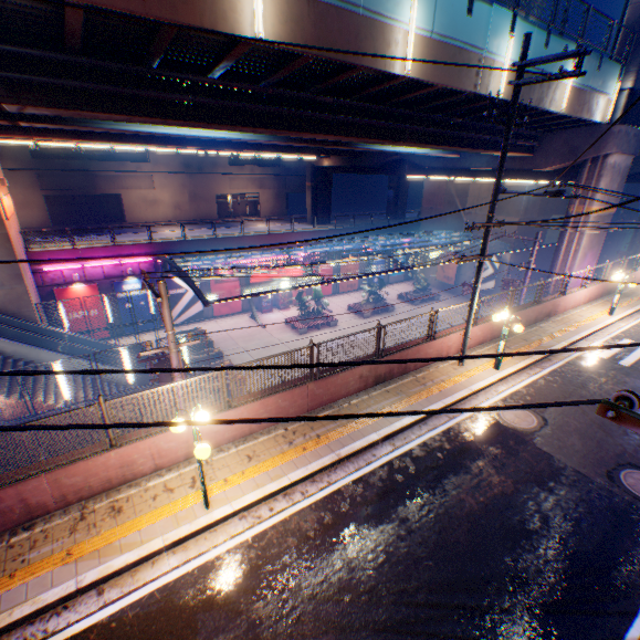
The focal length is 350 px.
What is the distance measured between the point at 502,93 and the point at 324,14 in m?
8.38

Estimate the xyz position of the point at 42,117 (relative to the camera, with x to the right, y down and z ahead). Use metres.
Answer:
(-10.18, -7.41, 13.72)

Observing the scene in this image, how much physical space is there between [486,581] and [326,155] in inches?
1302

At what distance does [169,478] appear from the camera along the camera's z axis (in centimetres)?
819

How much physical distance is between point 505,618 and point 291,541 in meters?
3.98

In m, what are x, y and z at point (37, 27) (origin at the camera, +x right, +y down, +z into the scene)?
(-6.48, -6.71, 8.65)

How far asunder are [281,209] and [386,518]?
52.6m

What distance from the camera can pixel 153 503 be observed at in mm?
7557

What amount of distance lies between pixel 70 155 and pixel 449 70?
4384 centimetres

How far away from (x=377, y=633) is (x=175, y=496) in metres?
4.80

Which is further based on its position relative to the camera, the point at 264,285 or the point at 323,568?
the point at 264,285

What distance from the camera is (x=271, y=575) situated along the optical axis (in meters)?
6.36

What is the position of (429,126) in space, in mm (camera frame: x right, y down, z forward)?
(5186, -9070, 16830)

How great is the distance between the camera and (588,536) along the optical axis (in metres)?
7.02

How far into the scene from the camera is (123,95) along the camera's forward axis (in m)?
10.4

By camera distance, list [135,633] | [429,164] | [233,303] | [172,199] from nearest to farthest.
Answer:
[135,633] → [429,164] → [233,303] → [172,199]

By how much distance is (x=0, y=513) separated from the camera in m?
6.80

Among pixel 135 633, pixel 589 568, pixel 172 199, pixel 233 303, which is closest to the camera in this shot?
pixel 135 633

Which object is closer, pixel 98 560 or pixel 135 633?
pixel 135 633

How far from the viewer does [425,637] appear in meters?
5.45

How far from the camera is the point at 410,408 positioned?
1070cm

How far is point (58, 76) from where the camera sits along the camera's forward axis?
963 centimetres

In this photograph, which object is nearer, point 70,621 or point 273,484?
point 70,621
